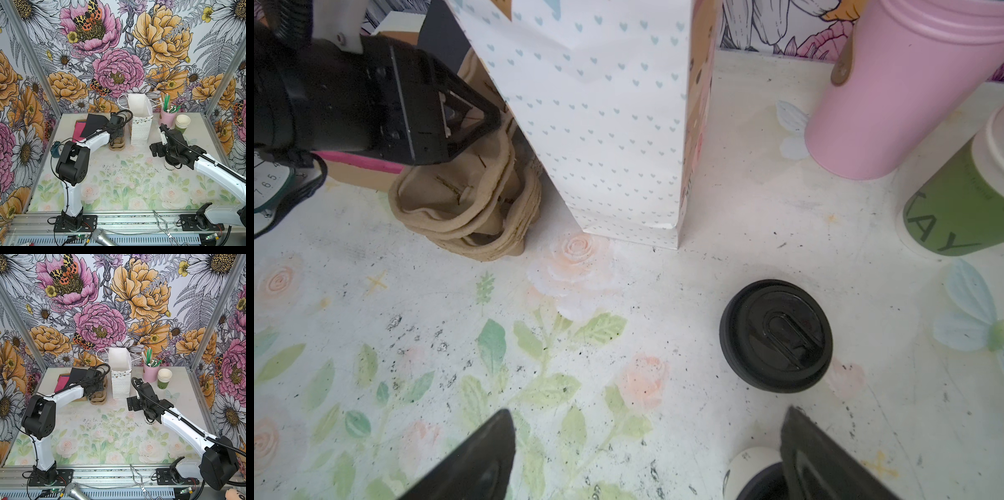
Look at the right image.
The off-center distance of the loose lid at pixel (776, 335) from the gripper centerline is 11 centimeters to the right.
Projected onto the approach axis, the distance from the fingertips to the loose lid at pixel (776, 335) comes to 12 centimeters.
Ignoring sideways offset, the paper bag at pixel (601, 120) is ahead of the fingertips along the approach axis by 12 centimeters.
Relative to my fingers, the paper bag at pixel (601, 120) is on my left.
